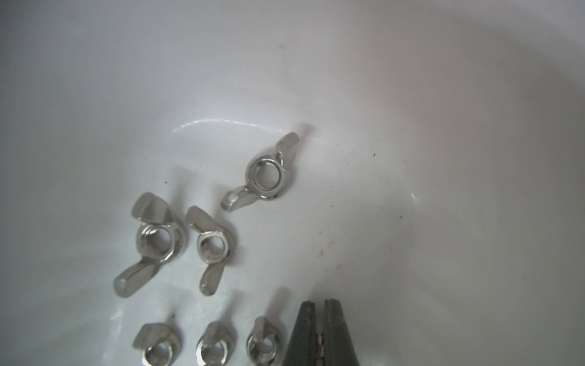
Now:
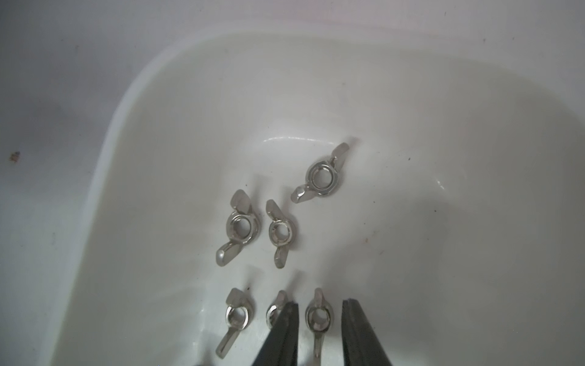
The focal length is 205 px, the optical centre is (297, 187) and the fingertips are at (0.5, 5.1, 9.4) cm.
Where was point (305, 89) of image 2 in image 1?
[239, 54]
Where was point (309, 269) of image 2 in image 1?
[252, 289]
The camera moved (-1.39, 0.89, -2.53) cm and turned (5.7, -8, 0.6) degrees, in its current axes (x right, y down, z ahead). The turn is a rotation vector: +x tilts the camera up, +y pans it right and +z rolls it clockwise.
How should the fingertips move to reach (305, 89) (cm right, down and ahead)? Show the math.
Match in image 1: (239, 54)
Lens distortion: small
Corrected for the turn = (239, 54) rotated by (-5.7, 8, -0.6) degrees = (270, 85)
Disparity in x = 270 - 305 = -35 px
Pixels from centre = 270 - 297 = -27 px
Depth = (focal length * move right - pixels from centre * move ahead) / disparity = (205 * (-1.39) - (-27) * (-2.53)) / (-35) = (-284.95 - 68.31) / (-35) = -353.26 / (-35) = 10.1 cm
Right of the camera ~ 0.4 cm
Down from the camera ~ -4.5 cm
From the fingertips = (right, down, depth) - fingertips = (0.4, -4.5, 10.1) - (0.5, 5.1, 9.4) = (-0.1, -9.6, 0.7) cm
Would closing now pinch that exact spot? no
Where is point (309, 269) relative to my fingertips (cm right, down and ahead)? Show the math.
Match in image 1: (252, 289)
Lens distortion: small
Corrected for the turn = (252, 289) rotated by (-5.7, 8, -0.6) degrees = (281, 314)
Disparity in y = 314 - 269 = 45 px
Pixels from centre = 314 - 187 = 127 px
Depth = (focal length * move down - pixels from centre * move ahead) / disparity = (205 * 0.89 - 127 * (-2.53)) / 45 = (182.45 - (-321.31)) / 45 = 503.76 / 45 = 11.2 cm
Right of the camera ~ 0.6 cm
Down from the camera ~ 4.2 cm
From the fingertips = (right, down, depth) - fingertips = (0.6, 4.2, 11.2) - (0.5, 5.1, 9.4) = (0.1, -0.9, 1.8) cm
Would closing now pinch that exact spot? no
